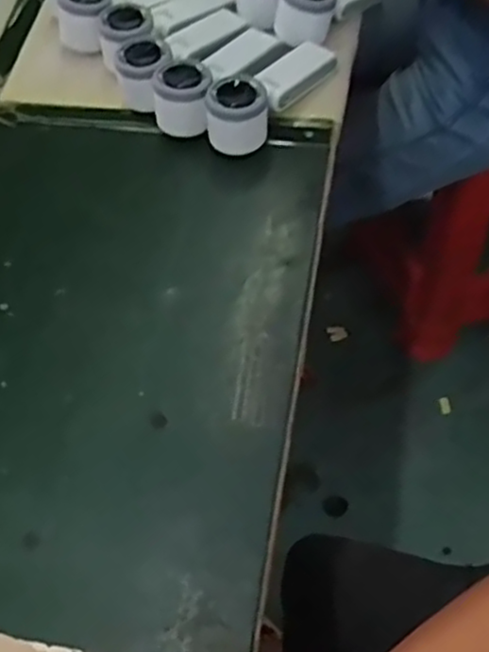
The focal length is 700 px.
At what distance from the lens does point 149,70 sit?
0.69 m

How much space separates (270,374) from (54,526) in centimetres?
20.4

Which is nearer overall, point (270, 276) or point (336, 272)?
point (270, 276)

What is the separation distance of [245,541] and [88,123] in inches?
18.45

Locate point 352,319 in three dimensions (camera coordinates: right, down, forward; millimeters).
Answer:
(220, -13, 1431)

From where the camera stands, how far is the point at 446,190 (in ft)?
3.39

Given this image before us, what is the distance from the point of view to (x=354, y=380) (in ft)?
4.56

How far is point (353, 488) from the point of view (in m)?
1.28

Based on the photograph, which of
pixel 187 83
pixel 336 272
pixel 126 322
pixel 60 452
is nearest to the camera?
pixel 60 452

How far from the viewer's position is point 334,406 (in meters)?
1.37

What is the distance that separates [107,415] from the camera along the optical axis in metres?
0.55

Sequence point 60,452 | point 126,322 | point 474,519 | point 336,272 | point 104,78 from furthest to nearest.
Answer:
point 336,272, point 474,519, point 104,78, point 126,322, point 60,452

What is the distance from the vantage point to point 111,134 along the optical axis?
727mm

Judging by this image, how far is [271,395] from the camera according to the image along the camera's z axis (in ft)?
1.82

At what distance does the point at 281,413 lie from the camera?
21.34 inches

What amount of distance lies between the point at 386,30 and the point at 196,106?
1.289 ft

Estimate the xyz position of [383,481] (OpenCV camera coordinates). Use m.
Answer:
(0.258, 0.289, 1.282)

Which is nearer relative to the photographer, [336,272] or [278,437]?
[278,437]

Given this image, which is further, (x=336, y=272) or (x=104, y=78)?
(x=336, y=272)

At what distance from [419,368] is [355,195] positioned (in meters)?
0.47

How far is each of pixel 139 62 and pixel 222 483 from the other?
44.8 centimetres

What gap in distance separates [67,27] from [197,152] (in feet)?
0.69

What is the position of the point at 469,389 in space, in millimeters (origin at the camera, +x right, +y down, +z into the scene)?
(415, 117, 1289)
